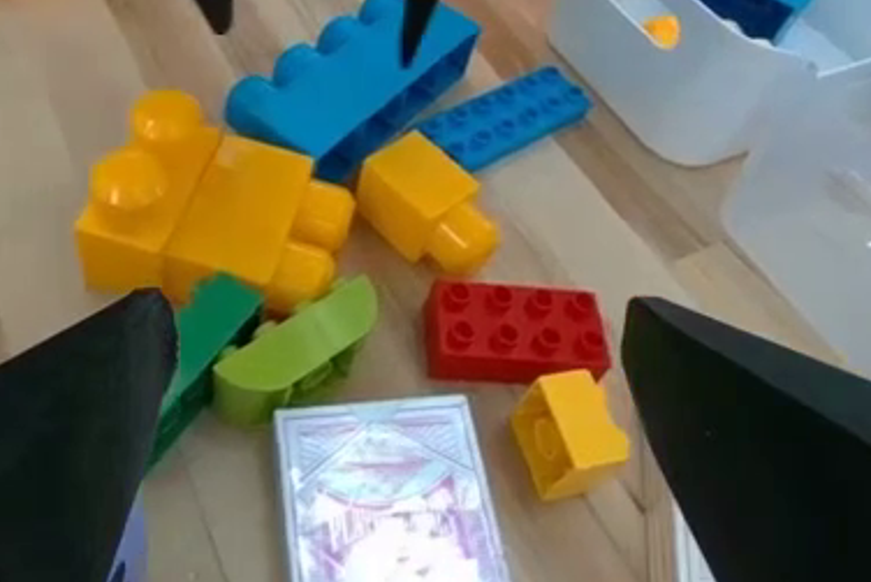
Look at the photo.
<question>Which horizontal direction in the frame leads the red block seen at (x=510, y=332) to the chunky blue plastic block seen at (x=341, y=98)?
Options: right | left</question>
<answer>left</answer>
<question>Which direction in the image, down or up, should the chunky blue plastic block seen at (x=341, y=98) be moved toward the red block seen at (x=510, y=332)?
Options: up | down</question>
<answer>down</answer>
